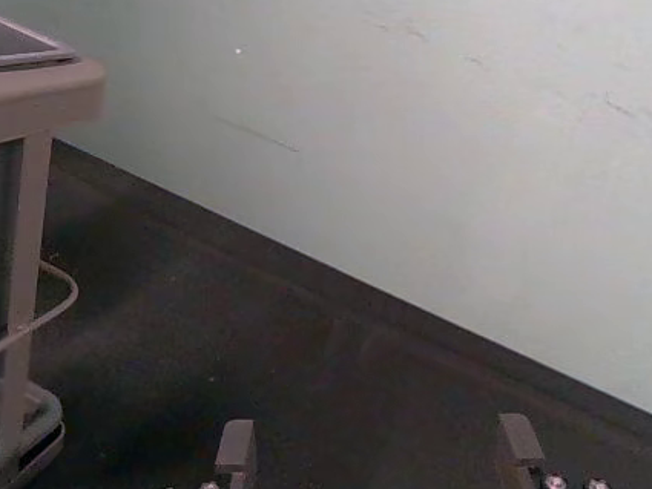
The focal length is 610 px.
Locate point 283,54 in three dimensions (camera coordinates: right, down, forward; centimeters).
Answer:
(-5.0, -22.1, 69.1)

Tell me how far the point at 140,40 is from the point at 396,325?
0.538 metres

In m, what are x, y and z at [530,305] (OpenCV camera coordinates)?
(0.241, 0.072, 0.713)

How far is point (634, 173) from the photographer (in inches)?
24.29

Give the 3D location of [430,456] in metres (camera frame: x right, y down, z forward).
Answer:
(0.054, 0.109, 0.316)

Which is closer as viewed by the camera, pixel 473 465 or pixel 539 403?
pixel 473 465

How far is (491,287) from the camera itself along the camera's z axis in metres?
0.720

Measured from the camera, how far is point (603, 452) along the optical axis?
1.167 feet

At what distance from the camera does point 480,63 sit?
0.624 meters

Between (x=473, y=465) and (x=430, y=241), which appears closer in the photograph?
(x=473, y=465)

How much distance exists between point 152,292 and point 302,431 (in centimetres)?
12.1

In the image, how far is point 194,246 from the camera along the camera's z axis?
1.327 feet

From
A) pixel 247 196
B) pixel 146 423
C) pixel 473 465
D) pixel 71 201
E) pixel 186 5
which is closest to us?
pixel 146 423

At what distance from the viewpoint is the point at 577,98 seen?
60.7 cm

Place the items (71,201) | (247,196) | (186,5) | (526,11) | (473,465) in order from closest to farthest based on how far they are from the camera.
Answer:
(473,465) → (71,201) → (526,11) → (186,5) → (247,196)

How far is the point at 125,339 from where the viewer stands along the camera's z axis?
0.318 meters

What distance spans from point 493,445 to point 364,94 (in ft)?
1.465

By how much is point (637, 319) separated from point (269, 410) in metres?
0.527

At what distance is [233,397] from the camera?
12.15 inches

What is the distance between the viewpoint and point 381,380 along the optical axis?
351mm

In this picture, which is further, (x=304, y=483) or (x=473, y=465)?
(x=473, y=465)

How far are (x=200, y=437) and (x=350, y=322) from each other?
0.434 ft

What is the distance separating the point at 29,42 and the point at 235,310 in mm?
217
